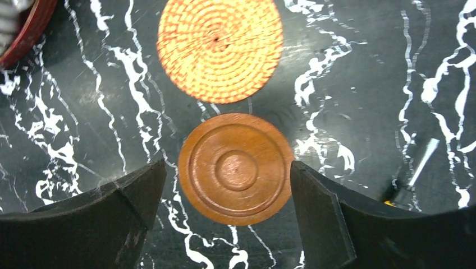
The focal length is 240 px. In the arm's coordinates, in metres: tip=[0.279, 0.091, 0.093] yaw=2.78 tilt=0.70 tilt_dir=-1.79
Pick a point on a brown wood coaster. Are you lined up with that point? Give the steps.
Brown wood coaster: pixel (235, 159)
Spot straight below the gripper: (238, 141)
Gap right in the image ≈ -0.002 m
Gap up in the image ≈ -0.017 m
Image right, in the arm's axes = (cos(yaw), sin(yaw)) = (cos(2.78), sin(2.78)) = (-0.935, 0.354)
Image up, in the arm's axes = (-sin(yaw), cos(yaw)) = (-0.354, -0.935)
Move = gap right · image right + gap up · image up = -0.002 · (-0.935, 0.354) + (-0.017) · (-0.354, -0.935) = (0.008, 0.015) m
Goal = tip + move = (0.279, 0.091) + (0.008, 0.015) = (0.287, 0.106) m
Length of the move = √(0.008² + 0.015²) = 0.017 m
Lined up (within 0.02 m)? 0.017 < 0.02, so yes
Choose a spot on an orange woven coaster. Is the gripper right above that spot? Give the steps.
Orange woven coaster: pixel (220, 41)
Spot straight below the gripper: (238, 141)
Gap right in the image ≈ -0.015 m
Gap up in the image ≈ 0.087 m
Image right, in the arm's axes = (cos(yaw), sin(yaw)) = (cos(2.78), sin(2.78)) = (-0.935, 0.354)
Image up, in the arm's axes = (-sin(yaw), cos(yaw)) = (-0.354, -0.935)
Move = gap right · image right + gap up · image up = -0.015 · (-0.935, 0.354) + 0.087 · (-0.354, -0.935) = (-0.017, -0.087) m
Goal = tip + move = (0.279, 0.091) + (-0.017, -0.087) = (0.262, 0.004) m
Length of the move = √((-0.017)² + (-0.087)²) = 0.089 m
Lined up (within 0.02 m)? 0.089 ≥ 0.02, so no
